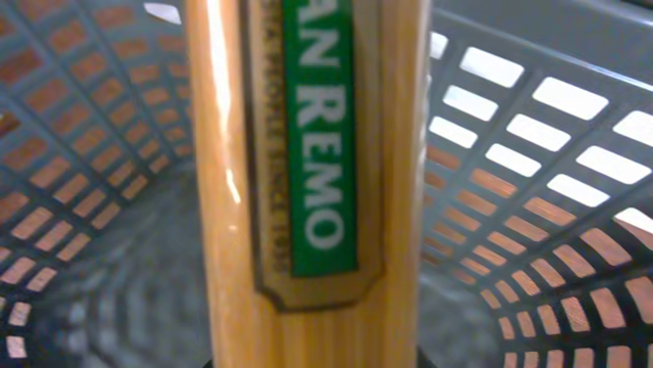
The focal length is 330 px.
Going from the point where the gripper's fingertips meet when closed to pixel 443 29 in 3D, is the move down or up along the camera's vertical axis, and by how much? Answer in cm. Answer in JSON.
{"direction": "up", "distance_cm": 10.5}

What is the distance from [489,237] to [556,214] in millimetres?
52

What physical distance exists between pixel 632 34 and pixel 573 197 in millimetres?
91

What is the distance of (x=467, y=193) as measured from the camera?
222mm

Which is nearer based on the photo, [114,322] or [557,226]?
[557,226]

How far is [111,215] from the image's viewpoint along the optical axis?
0.28 m

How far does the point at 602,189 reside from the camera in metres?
0.17

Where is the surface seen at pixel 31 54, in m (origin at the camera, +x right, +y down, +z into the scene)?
(-0.177, -0.077, 0.199)

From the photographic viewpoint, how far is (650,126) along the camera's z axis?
139mm

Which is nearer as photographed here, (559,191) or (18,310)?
(559,191)

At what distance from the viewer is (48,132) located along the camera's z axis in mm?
221

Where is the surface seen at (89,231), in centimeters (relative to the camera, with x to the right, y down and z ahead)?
(-19.4, 4.0, 27.2)

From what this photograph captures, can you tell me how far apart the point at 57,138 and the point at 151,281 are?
0.426 feet

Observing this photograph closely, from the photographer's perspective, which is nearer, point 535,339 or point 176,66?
point 535,339

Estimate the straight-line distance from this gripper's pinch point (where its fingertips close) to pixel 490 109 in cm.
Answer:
13.5

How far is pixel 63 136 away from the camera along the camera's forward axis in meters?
0.23

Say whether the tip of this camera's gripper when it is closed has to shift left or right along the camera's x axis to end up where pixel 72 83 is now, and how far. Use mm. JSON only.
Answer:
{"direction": "left", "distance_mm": 169}

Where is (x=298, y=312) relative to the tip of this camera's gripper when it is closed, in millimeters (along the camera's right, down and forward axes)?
(-5, -9, -28)

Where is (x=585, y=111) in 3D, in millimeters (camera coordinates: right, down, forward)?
(117, -32, 146)

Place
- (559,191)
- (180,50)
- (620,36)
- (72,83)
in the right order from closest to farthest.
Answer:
(620,36) → (559,191) → (72,83) → (180,50)

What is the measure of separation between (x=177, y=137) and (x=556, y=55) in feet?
0.92

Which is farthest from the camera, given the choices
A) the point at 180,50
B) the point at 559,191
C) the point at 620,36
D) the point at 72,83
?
the point at 180,50

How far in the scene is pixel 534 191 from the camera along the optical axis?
0.19 m

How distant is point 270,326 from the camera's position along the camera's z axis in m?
0.07

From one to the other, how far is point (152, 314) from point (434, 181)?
0.805 feet

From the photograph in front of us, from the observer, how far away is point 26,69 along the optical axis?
0.20 metres

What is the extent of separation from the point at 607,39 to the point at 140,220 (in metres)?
0.33
